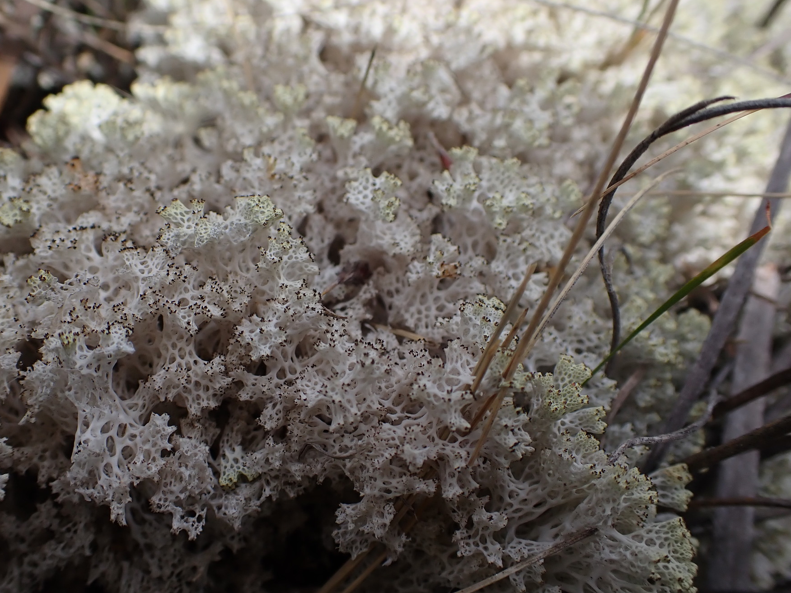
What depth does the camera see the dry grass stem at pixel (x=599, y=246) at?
That's 7.3 centimeters.
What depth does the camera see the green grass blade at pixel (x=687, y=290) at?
That's 7.0 centimeters.
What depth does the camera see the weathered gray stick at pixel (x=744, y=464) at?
That's 8.1 centimeters.
